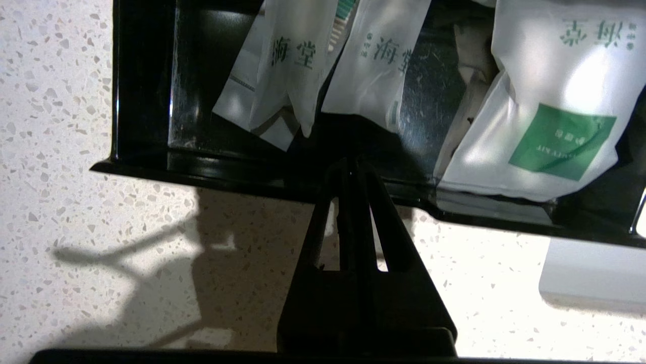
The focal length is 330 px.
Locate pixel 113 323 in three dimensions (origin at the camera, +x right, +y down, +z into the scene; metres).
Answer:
(-0.125, 0.082, 0.195)

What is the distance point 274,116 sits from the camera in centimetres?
15.5

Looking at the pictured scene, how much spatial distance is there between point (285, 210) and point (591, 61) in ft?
0.486

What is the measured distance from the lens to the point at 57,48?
0.163 metres

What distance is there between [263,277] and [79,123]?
127mm

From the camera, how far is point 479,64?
0.158 metres

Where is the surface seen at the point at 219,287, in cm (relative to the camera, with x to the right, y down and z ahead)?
(-6.0, 5.9, 19.0)

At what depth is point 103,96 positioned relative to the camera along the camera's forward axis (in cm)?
16.9

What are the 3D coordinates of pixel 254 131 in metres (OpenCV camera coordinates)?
(-0.033, -0.026, 0.157)

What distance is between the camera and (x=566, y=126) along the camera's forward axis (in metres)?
0.133

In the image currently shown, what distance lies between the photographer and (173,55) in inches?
6.05

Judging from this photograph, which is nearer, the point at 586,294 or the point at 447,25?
the point at 447,25

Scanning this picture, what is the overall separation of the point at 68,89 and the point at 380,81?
15.7cm

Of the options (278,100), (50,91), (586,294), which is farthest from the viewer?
(586,294)

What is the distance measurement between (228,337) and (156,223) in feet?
0.264

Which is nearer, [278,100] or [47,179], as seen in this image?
[278,100]

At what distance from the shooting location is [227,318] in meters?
0.195

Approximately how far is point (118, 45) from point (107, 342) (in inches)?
6.82

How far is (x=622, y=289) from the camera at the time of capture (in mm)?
198

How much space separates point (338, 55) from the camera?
13.7cm

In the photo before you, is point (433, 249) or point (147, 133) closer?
point (147, 133)

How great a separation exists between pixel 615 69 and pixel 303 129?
0.408 feet

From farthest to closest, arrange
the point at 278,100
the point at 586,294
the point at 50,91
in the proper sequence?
the point at 586,294
the point at 50,91
the point at 278,100
